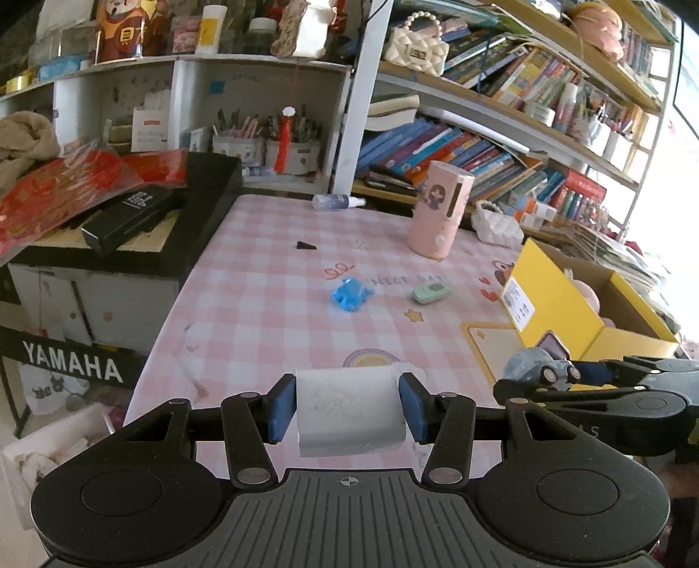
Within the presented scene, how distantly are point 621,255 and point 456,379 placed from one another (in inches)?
26.65

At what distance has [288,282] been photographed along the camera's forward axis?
1.375 ft

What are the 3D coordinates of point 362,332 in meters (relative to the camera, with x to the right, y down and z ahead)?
(0.013, 0.035, 0.372)

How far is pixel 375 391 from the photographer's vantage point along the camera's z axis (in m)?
0.130

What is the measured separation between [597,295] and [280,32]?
33.94 inches

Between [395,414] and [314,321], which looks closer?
[395,414]

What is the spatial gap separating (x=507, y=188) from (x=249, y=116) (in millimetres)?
750

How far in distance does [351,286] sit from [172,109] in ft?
1.998

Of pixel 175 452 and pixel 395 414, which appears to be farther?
pixel 395 414

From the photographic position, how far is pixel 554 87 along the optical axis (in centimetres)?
60.6

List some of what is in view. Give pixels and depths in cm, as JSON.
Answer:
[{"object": "pink checked table", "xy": [245, 306], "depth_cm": 36.5}, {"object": "white box-like block", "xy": [350, 410], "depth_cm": 12.5}]

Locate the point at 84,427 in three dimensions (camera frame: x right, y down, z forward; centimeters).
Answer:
(-79.3, 37.3, 67.2)

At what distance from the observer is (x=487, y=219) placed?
69.3 cm

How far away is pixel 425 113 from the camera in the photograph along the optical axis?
2.233 ft

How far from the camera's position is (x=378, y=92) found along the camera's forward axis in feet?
2.432

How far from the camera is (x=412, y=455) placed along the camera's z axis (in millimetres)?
255

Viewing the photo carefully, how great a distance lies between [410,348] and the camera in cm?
36.9

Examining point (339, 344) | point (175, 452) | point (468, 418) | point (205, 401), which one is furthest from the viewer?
point (339, 344)
